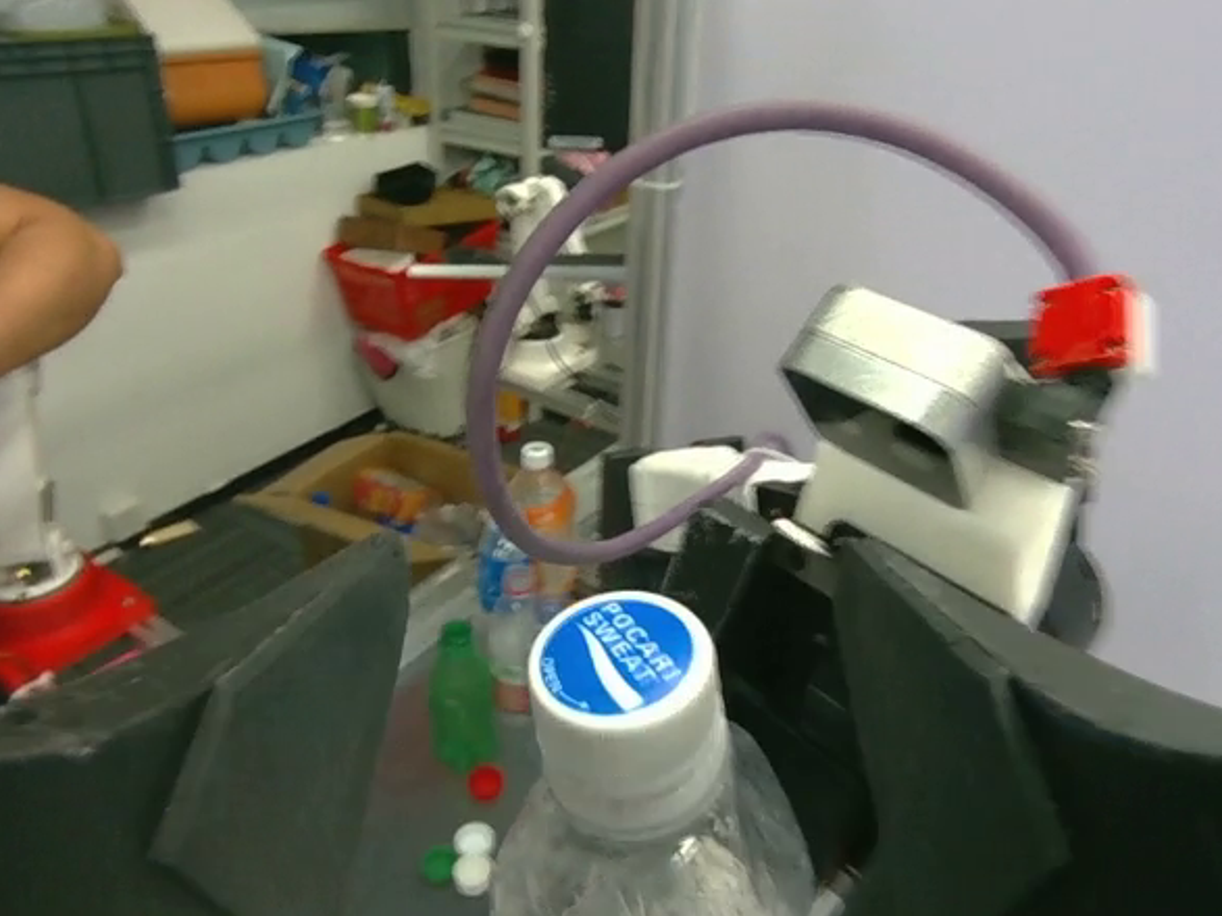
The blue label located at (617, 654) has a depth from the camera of 5.6 inches.
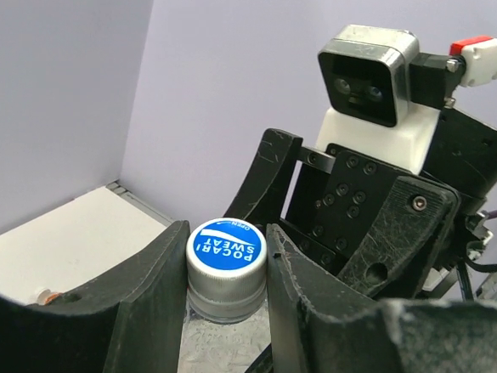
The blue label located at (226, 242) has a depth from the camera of 5.1 inches.
